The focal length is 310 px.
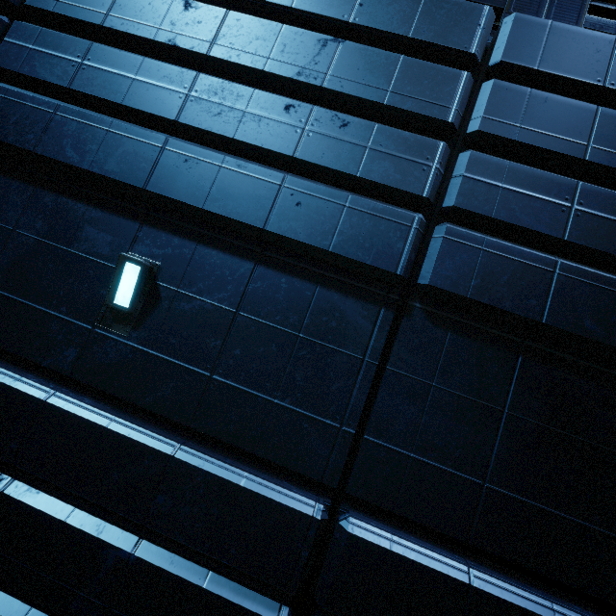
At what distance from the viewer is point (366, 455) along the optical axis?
3.16m

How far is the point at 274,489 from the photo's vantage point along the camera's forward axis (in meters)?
3.02

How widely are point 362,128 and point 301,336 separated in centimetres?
246

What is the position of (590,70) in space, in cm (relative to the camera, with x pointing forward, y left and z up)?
(348, -319, 268)

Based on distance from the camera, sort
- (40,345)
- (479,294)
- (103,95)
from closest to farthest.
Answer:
(479,294), (40,345), (103,95)

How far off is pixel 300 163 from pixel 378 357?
2354 mm

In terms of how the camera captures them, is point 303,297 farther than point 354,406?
Yes

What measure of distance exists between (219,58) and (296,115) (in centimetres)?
127

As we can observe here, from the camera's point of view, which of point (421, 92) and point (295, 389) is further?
point (421, 92)

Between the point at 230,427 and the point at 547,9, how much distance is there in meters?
6.69

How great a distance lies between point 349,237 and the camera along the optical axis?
332 centimetres

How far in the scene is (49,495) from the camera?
10.3 ft

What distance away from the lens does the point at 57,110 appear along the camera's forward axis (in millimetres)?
3768

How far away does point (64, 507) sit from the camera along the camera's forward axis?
3098 mm

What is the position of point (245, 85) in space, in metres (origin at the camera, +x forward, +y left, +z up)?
(3.91, 0.79, 2.83)

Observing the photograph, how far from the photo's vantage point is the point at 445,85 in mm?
3543

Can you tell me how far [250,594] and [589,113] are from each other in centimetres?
608

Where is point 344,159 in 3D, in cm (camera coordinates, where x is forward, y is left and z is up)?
(346, -41, 167)

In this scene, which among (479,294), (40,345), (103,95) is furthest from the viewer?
(103,95)

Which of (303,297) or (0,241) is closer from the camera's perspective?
(303,297)

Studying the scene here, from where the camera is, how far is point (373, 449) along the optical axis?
3.17m

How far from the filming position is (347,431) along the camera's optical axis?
3.21 metres

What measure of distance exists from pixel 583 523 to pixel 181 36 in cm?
697
